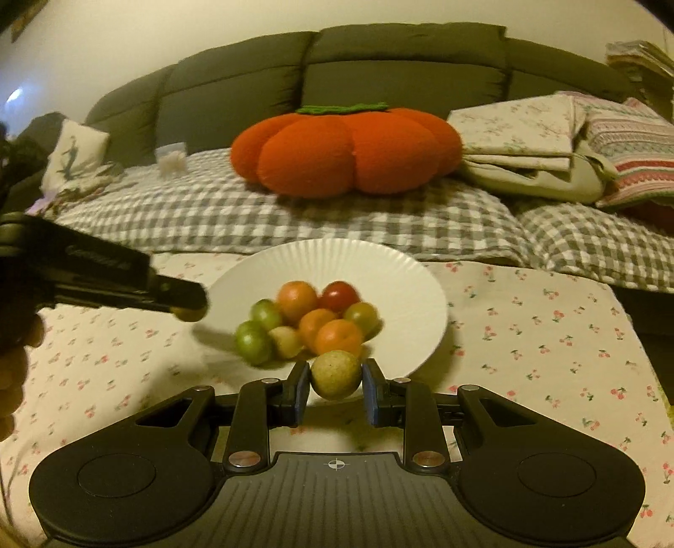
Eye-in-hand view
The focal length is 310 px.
Comparing the dull tan-green round fruit located at 337,375 and the white ribbed paper plate located at 403,270, the more distant object is the white ribbed paper plate.
Seen from the camera, the spot at pixel 573,241 lies at a depth of 32.3 centimeters.
The distance separating the spot at pixel 110,164 and the dull tan-green round fruit located at 337,375 is roughly 116.3 centimeters.
Measured from the camera, the farther of the spot at pixel 307,38 and the spot at pixel 409,64 is the spot at pixel 307,38.
Given the spot at pixel 110,164 and the spot at pixel 493,327, the farther one from the lens is the spot at pixel 110,164.
